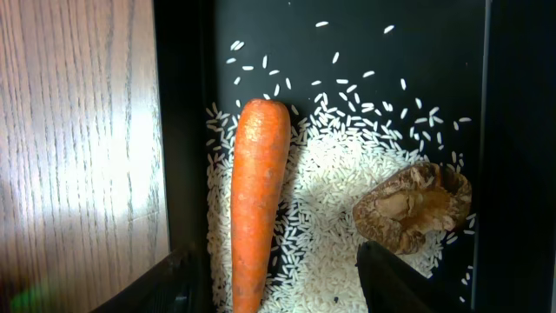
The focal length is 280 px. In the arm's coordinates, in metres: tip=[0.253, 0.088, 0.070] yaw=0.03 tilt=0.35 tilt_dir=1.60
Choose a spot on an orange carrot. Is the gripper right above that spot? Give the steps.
Orange carrot: pixel (261, 150)
Where the gripper would land: (278, 207)
Offset right in the image ~ -0.009 m
Offset up in the image ~ 0.031 m
Image right, in the arm's axes = (cos(yaw), sin(yaw)) = (cos(0.03), sin(0.03)) = (1.000, 0.030)
Image up, in the arm's axes = (-sin(yaw), cos(yaw)) = (-0.030, 1.000)
Move = offset right * image right + offset up * image up = -0.009 * (1.000, 0.030) + 0.031 * (-0.030, 1.000) = (-0.010, 0.031) m
Target = tip + move = (0.253, 0.088) + (-0.010, 0.031) = (0.243, 0.119) m
Distance to move = sqrt((-0.010)**2 + 0.031**2) = 0.033 m
Lined up (within 0.02 m)? 0.033 >= 0.02, so no
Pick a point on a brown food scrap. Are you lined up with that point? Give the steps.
Brown food scrap: pixel (418, 203)
Where the gripper would land: (278, 207)
Offset right in the image ~ 0.075 m
Offset up in the image ~ 0.004 m
Image right, in the arm's axes = (cos(yaw), sin(yaw)) = (cos(0.03), sin(0.03)) = (1.000, 0.030)
Image up, in the arm's axes = (-sin(yaw), cos(yaw)) = (-0.030, 1.000)
Move = offset right * image right + offset up * image up = 0.075 * (1.000, 0.030) + 0.004 * (-0.030, 1.000) = (0.075, 0.006) m
Target = tip + move = (0.253, 0.088) + (0.075, 0.006) = (0.328, 0.094) m
Distance to move = sqrt(0.075**2 + 0.006**2) = 0.075 m
Lined up (within 0.02 m)? 0.075 >= 0.02, so no
